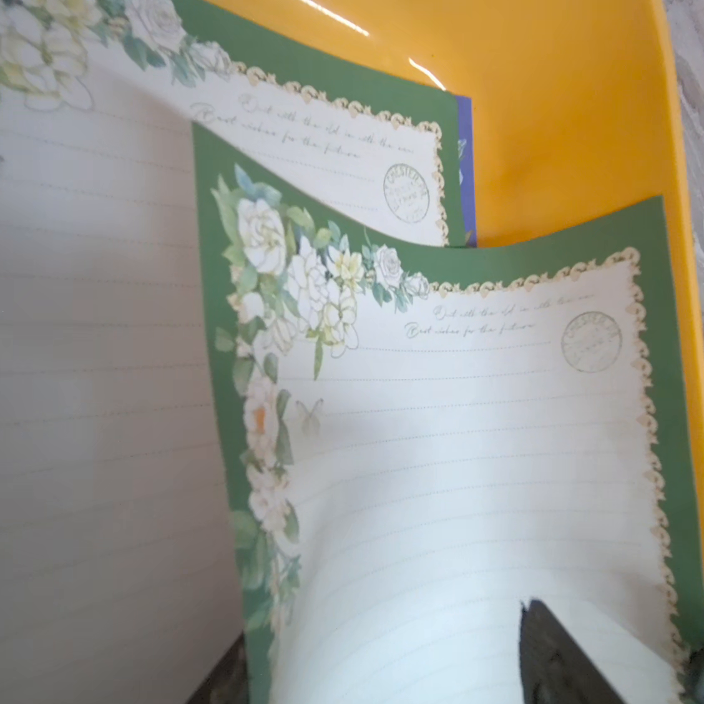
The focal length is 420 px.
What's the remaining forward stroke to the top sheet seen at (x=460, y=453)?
around 5.4 cm
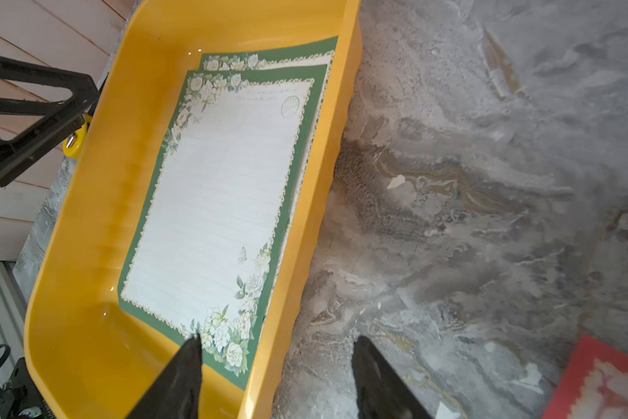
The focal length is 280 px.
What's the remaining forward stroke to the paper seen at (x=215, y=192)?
around 17.4 cm
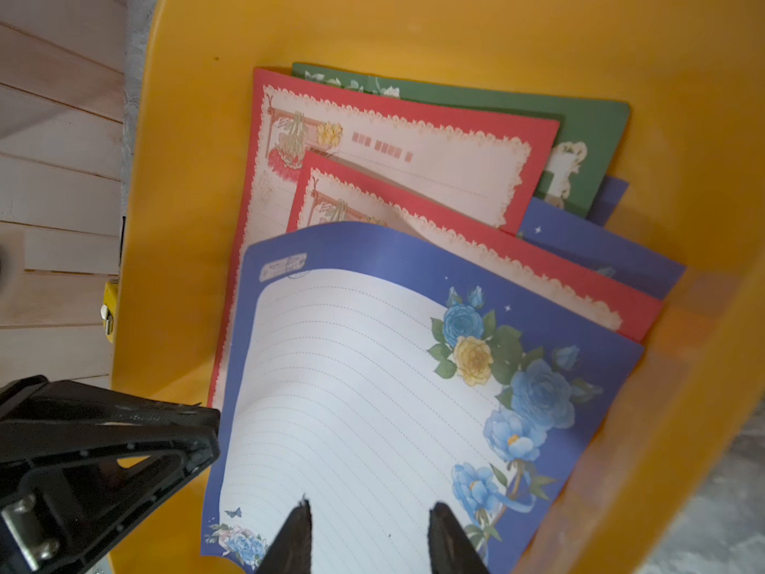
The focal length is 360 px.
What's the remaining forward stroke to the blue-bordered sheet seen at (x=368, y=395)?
around 7.3 cm
